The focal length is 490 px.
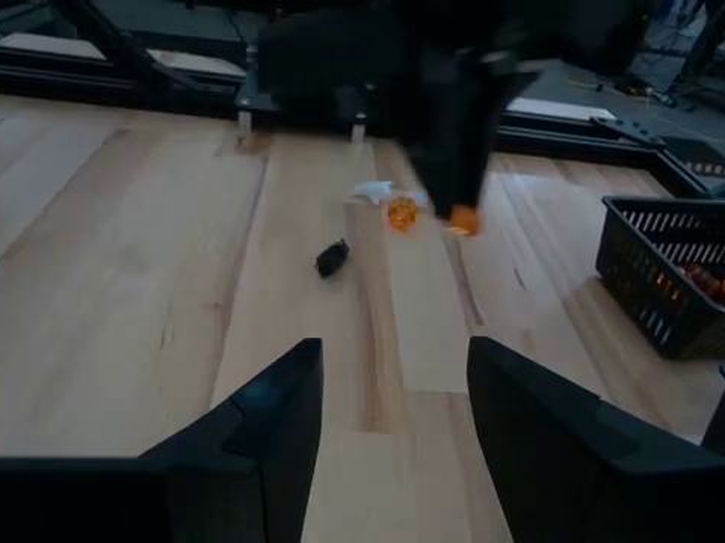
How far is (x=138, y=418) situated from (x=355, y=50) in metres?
0.181

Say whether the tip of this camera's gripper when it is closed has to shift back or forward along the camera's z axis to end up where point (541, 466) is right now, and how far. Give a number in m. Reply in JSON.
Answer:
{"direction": "back", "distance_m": 0.036}

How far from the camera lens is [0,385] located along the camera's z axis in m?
0.213

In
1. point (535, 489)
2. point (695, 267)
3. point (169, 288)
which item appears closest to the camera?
point (535, 489)

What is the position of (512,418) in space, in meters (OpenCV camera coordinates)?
(0.025, 0.025, 0.082)

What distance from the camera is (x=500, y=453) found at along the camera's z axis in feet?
0.288

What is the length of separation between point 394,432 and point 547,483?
16.1 centimetres

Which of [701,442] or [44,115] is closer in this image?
[701,442]

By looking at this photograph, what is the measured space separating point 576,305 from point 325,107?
290mm

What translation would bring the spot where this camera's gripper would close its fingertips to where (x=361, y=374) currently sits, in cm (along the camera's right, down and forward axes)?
(-0.8, 3.4, 14.1)

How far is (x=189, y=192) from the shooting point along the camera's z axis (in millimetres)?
360

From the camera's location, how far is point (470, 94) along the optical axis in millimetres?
242

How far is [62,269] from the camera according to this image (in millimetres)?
276

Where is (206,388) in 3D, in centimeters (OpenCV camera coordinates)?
(-7.4, 5.5, 22.9)

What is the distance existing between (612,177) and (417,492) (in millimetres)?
411

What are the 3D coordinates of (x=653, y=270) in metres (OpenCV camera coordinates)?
(0.171, 0.000, 0.290)

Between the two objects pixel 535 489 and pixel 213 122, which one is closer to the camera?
pixel 535 489

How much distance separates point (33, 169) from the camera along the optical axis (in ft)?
1.154

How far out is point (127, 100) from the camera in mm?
455

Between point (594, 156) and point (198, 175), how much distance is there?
39.2 centimetres

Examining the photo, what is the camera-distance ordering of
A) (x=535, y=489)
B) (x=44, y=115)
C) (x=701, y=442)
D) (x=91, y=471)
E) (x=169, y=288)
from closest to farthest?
(x=91, y=471)
(x=535, y=489)
(x=701, y=442)
(x=169, y=288)
(x=44, y=115)

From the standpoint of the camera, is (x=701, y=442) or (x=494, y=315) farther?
(x=494, y=315)

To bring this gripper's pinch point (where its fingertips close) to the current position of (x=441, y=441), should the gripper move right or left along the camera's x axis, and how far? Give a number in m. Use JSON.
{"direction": "right", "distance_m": 0.029}

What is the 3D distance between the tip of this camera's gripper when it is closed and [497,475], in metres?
0.032

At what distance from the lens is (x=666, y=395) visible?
271mm

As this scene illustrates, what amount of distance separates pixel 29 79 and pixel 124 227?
0.250 m

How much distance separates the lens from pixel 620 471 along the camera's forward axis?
5.6 cm
